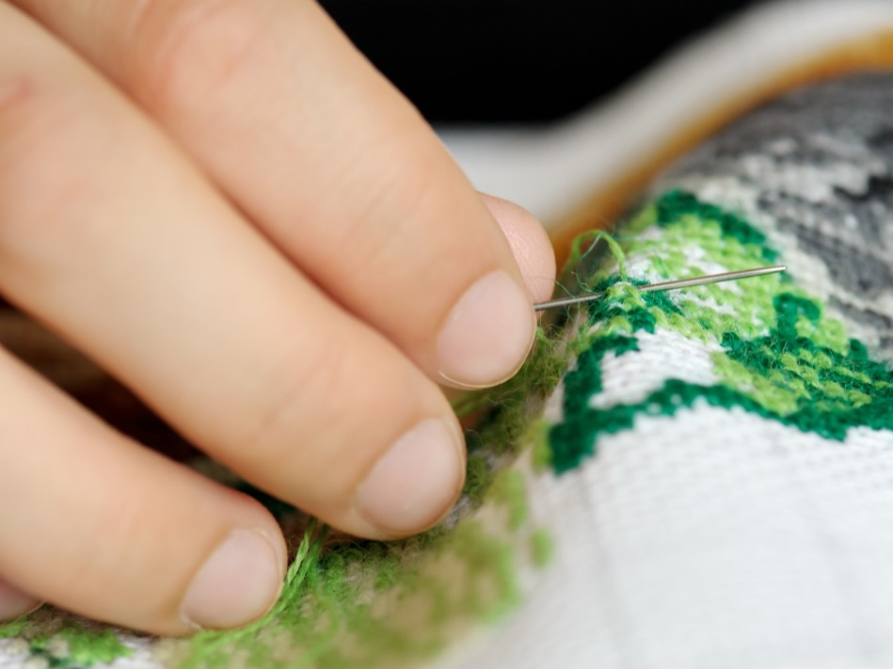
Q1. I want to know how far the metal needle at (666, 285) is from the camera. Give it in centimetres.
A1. 14.7 cm

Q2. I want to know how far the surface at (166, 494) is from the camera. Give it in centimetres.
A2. 13.4 cm

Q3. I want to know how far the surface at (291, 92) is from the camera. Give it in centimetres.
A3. 13.4 cm

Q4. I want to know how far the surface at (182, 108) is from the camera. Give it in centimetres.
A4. 13.3 cm

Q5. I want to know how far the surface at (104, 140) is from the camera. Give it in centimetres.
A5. 12.8 cm

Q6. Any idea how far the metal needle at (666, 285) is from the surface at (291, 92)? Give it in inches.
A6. 1.6 in

